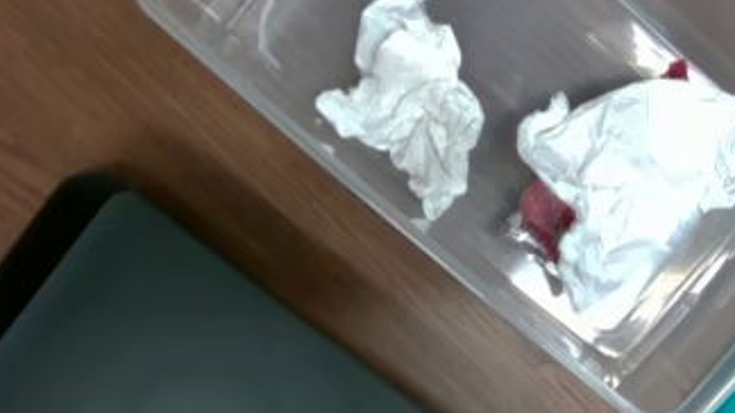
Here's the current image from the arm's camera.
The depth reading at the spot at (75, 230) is 43.1 centimetres.
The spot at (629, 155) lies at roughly 35.2 centimetres from the camera.
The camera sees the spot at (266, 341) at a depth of 42.2 centimetres.
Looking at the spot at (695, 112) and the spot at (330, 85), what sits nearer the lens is the spot at (695, 112).
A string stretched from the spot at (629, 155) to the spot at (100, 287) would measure 29.5 centimetres.
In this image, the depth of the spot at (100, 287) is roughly 43.0 centimetres.
